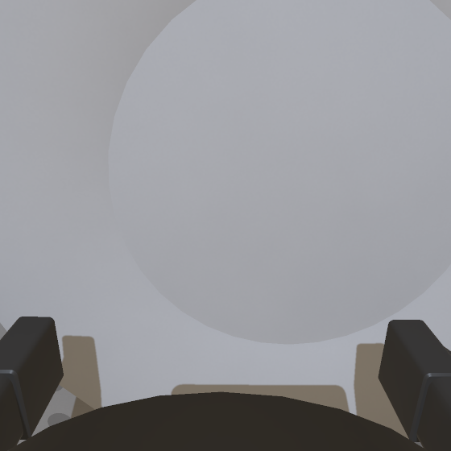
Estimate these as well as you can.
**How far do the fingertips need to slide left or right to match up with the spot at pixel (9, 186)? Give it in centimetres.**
That's 6.2 centimetres left.

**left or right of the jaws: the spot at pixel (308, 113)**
The answer is right.

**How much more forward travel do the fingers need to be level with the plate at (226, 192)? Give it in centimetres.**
About 3.1 centimetres.

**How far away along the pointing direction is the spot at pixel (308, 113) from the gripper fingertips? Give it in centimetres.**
3.2 centimetres or so.

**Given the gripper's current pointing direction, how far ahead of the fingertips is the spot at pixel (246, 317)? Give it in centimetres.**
Close to 3.0 centimetres.

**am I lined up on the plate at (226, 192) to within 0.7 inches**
No

